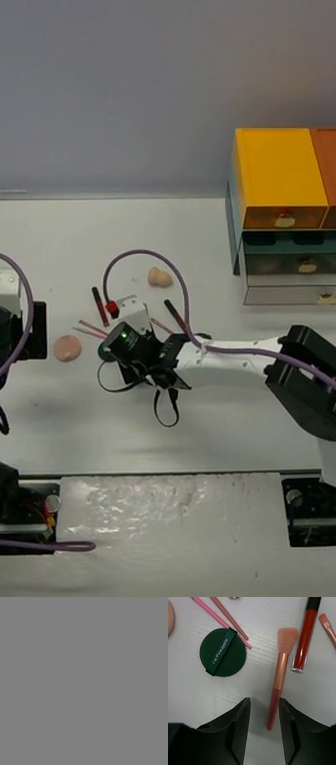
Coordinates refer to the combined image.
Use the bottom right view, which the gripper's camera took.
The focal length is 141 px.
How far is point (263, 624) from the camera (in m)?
0.154
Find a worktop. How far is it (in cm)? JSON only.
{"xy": [184, 693], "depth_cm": 16.2}
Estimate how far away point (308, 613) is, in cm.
14.5
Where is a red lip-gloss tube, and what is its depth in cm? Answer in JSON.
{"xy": [306, 636], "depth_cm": 14.7}
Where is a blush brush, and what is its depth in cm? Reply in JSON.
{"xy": [279, 669], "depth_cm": 15.2}
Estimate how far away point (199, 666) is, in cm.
15.9
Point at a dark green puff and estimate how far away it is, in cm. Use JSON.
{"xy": [223, 651], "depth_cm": 14.7}
